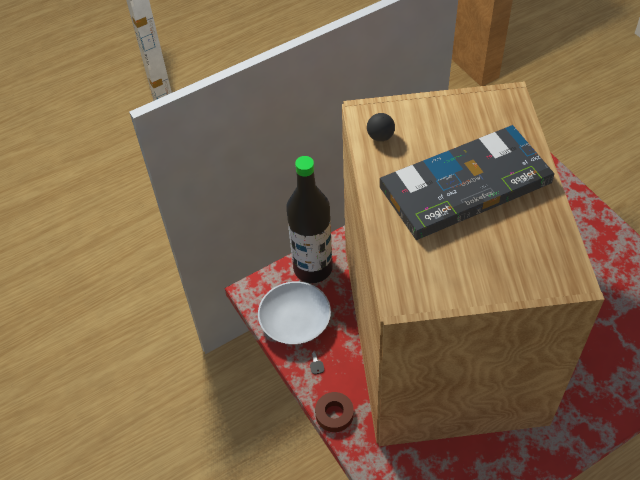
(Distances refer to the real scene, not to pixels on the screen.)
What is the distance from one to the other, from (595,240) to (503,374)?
20.21 inches

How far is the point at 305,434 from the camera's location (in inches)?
85.14

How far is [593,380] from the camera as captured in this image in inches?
58.30

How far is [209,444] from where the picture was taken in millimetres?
2157

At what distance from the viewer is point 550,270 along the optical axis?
114.6cm

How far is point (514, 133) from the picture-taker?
4.147 feet

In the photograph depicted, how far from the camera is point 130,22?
10.295 ft

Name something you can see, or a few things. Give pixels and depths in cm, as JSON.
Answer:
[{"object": "ball", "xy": [380, 127], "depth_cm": 126.3}, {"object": "bowl", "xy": [294, 312], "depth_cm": 158.1}]

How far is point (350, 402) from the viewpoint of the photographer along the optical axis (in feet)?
4.769

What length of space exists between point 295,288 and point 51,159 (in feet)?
4.798

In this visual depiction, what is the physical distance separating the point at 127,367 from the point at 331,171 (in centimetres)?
78.5

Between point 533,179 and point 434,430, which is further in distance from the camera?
point 434,430

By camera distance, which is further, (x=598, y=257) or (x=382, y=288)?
(x=598, y=257)

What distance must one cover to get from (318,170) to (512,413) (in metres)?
0.831

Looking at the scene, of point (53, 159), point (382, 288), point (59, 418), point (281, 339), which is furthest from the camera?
point (53, 159)

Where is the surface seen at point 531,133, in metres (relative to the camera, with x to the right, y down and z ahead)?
(0.320, -0.161, 1.294)

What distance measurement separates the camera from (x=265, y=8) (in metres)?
3.155

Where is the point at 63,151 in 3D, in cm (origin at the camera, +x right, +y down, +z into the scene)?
(-83.0, -28.6, 277.0)
